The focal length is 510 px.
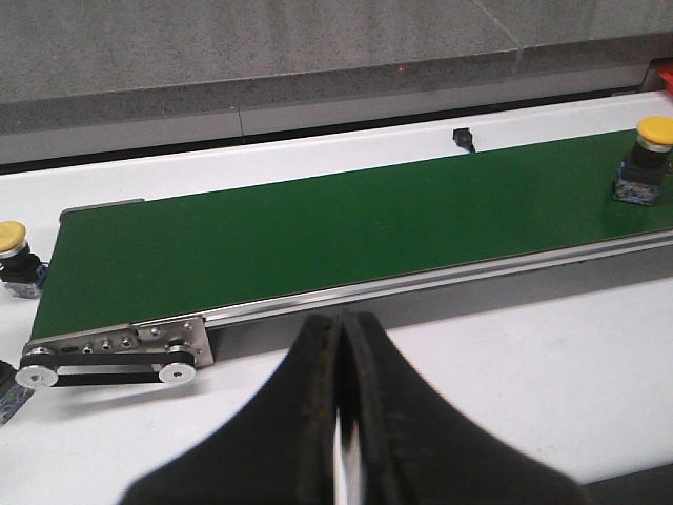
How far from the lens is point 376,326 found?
107mm

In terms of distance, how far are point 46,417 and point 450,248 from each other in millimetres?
357

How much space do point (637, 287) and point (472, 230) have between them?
179 millimetres

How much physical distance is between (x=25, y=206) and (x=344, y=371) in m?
0.620

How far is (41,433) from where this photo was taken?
40.6 centimetres

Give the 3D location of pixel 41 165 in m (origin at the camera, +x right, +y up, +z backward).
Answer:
(-0.377, 0.081, -0.662)

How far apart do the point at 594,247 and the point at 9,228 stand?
1.704 ft

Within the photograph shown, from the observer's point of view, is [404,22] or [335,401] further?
[404,22]

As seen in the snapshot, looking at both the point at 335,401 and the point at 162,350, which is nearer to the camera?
the point at 335,401

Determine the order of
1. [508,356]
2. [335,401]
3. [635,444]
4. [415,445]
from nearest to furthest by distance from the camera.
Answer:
[415,445], [335,401], [635,444], [508,356]

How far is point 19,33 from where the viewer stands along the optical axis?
2.414 ft

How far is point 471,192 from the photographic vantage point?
1.641 feet

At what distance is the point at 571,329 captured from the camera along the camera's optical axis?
0.466 meters

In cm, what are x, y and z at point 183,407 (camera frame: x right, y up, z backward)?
(-12.5, -14.4, -42.0)

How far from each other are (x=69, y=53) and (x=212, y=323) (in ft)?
1.579

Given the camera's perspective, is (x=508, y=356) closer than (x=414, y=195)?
Yes

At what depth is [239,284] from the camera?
0.423 m

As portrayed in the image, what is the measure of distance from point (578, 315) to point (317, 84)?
15.70 inches

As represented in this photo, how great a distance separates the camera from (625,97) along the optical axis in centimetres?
75.7

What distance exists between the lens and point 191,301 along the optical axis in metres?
0.411

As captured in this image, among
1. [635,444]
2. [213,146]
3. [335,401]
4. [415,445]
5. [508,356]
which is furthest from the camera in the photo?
[213,146]

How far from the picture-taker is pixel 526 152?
1.783 ft

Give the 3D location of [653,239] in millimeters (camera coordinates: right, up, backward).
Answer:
(276, -9, -455)
